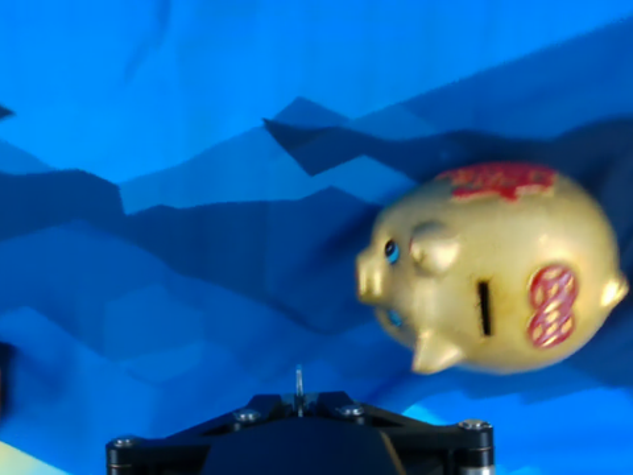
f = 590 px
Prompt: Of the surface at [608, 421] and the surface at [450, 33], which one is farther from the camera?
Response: the surface at [608, 421]

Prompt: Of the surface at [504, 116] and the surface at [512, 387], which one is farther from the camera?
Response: the surface at [512, 387]

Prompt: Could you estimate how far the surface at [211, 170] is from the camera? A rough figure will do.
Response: 41 cm

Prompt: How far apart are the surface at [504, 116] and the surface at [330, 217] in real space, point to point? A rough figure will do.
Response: 13 cm

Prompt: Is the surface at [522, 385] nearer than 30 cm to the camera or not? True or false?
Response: false

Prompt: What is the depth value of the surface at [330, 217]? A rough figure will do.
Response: 41 cm

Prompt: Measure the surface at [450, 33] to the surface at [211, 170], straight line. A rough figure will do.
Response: 18 cm

